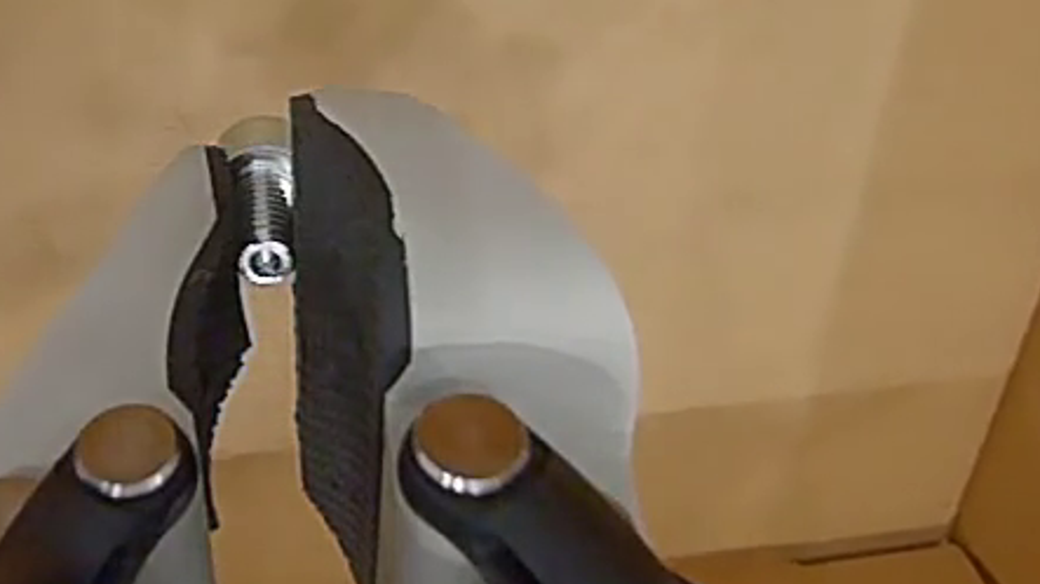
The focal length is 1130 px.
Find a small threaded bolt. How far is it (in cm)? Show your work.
Position in the image: (266, 167)
Edge pixels: (252, 118), (269, 284)
Apparent span = √((269 - 252)² + (284 - 118)²) = 167 px
Actual span ≈ 1.9 cm
Depth = focal length · actual span / apparent span = 1130 · 1.9 / 167 = 12.9 cm
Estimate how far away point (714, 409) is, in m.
0.195
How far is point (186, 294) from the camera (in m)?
0.106
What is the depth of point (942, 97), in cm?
16.4
